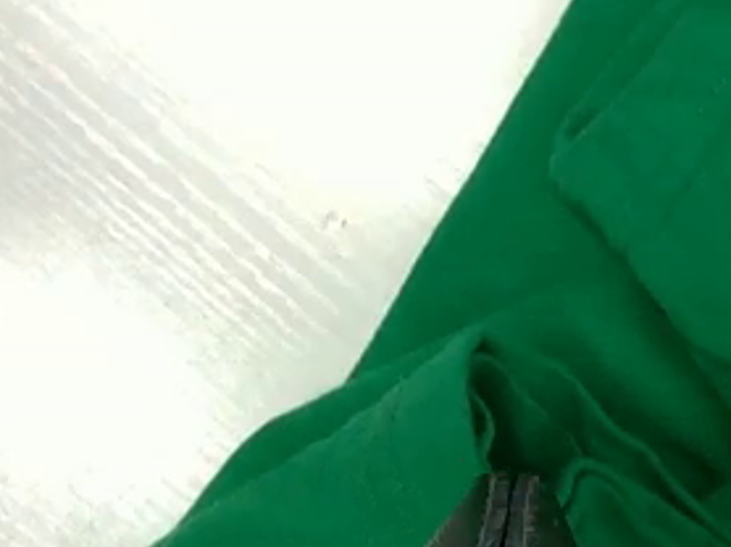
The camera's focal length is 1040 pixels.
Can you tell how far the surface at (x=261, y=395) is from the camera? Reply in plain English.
8.5 in.
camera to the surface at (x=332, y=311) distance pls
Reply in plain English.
It's about 8.4 in away.
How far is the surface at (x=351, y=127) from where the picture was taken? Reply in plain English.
Its depth is about 8.4 in.
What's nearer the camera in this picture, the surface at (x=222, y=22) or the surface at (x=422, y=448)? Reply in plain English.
The surface at (x=422, y=448).
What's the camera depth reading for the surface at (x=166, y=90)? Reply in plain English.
Its depth is about 8.5 in.
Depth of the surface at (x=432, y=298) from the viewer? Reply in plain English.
The depth is 8.1 in.
